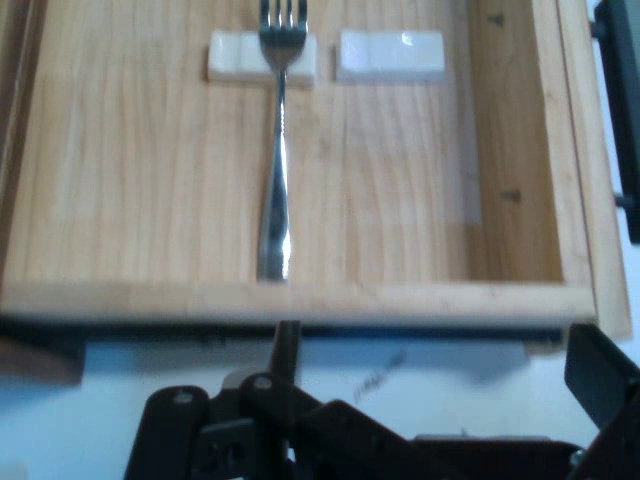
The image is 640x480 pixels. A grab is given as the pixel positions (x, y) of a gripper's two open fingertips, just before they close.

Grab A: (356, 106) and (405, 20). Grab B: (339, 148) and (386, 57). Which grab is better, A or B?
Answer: A

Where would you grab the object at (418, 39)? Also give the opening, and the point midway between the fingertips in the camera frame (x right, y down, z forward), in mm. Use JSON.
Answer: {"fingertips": [[387, 30], [389, 95]], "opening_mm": 53, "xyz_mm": [48, -126, 431]}

